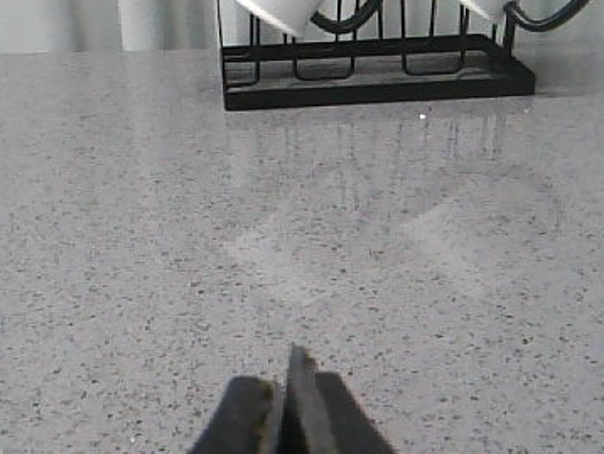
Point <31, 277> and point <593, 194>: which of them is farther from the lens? point <593, 194>
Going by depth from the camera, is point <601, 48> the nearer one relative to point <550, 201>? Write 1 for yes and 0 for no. 0
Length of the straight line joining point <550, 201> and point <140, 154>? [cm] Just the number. 24.9
